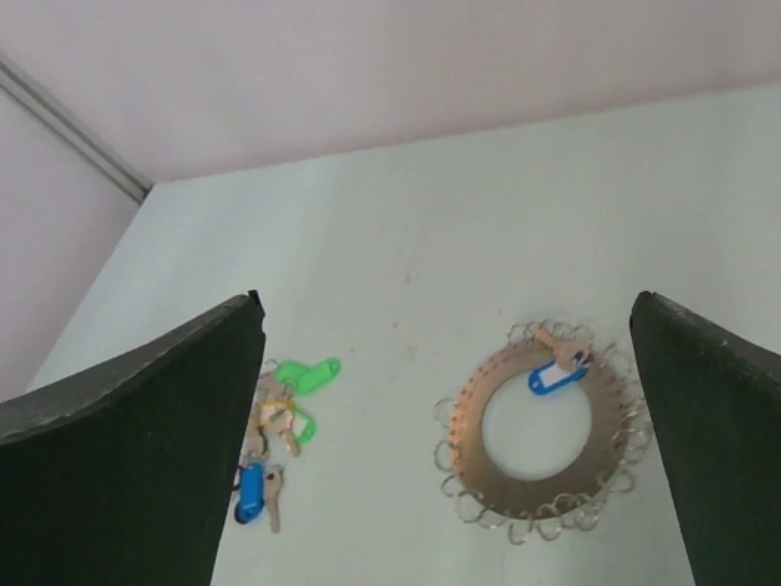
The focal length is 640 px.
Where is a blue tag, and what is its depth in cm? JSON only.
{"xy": [250, 501], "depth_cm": 53.2}
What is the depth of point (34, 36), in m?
0.777
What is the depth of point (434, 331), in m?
0.566
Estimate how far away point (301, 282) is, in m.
0.684
